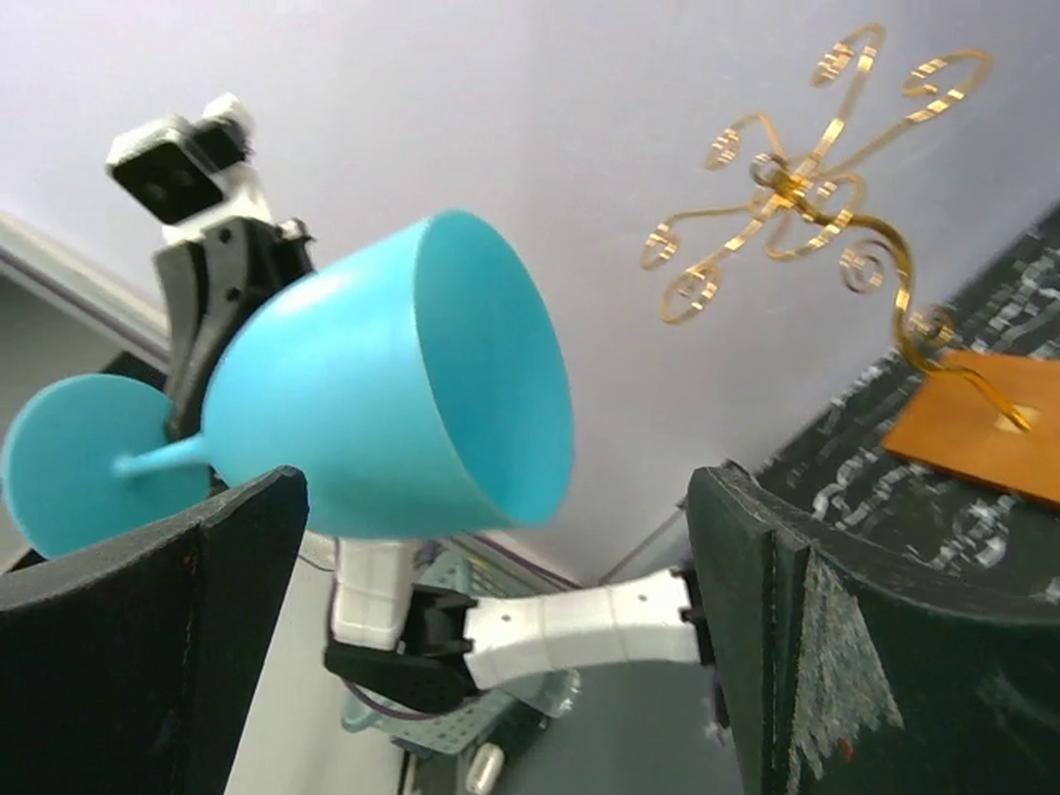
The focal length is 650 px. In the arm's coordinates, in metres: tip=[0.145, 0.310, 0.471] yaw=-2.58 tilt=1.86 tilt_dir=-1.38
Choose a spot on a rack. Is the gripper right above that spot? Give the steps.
Rack: pixel (795, 184)
Going straight down, the gripper lands at: (495, 477)
Gap right in the image ≈ 0.154 m
Gap up in the image ≈ 0.327 m
Image right, in the arm's axes = (cos(yaw), sin(yaw)) = (cos(-2.58), sin(-2.58)) = (-0.846, -0.533)
Image up, in the arm's axes = (-sin(yaw), cos(yaw)) = (0.533, -0.846)
Move = gap right * image right + gap up * image up = 0.154 * (-0.846, -0.533) + 0.327 * (0.533, -0.846) = (0.044, -0.359) m
New position = tip + move = (0.145, 0.310) + (0.044, -0.359) = (0.189, -0.049) m
Distance to move = sqrt(0.044^2 + (-0.359)^2) = 0.362 m
Lined up (within 0.02 m)? 0.362 >= 0.02, so no
